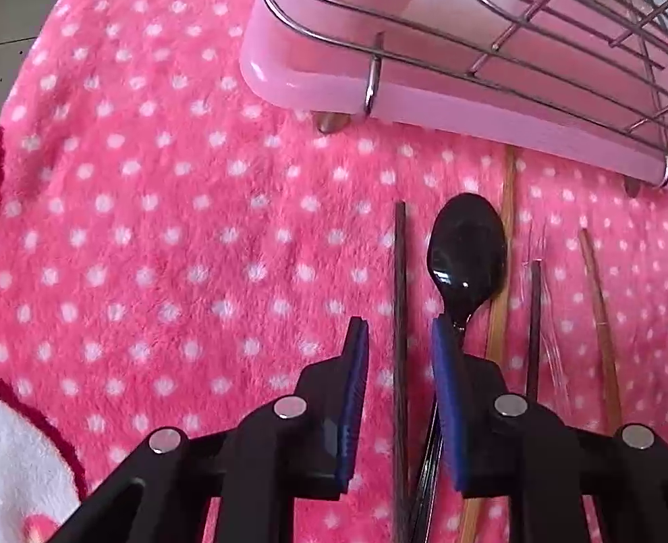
sensor-to-spot at (384, 533) distance: 0.150 metres
the spot at (189, 237) depth (from camera): 0.152 metres
d(the spot at (291, 452), the spot at (189, 237)): 0.101 metres
the spot at (291, 452) distance from lens: 0.076 metres
